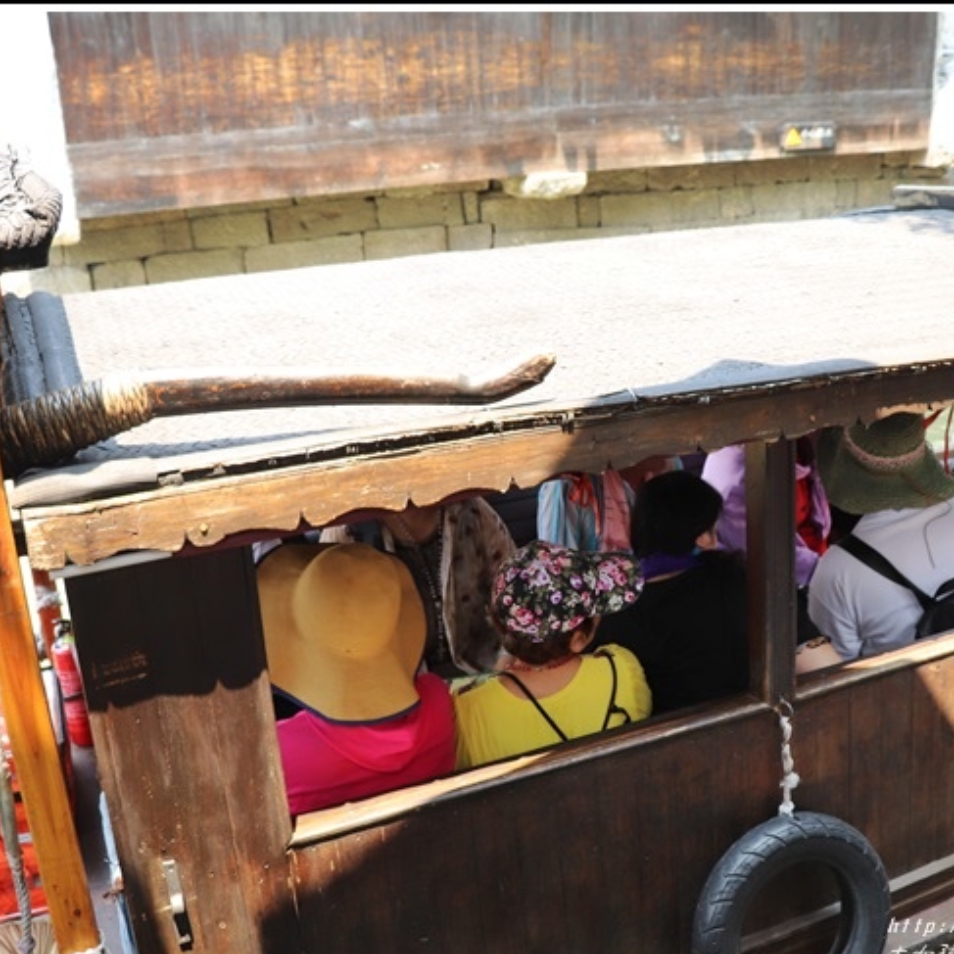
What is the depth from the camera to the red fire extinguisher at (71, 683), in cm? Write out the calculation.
Opposite edges: (55, 621), (84, 748)
Real size across the view ≈ 40.3 cm
Size in pixels = √((84 - 55)² + (748 - 621)²) = 130 px
Focal length ≈ 1250 px
Depth = focal length × real size / size in pixels = 1250 × 40.3 / 130 = 387.5 cm
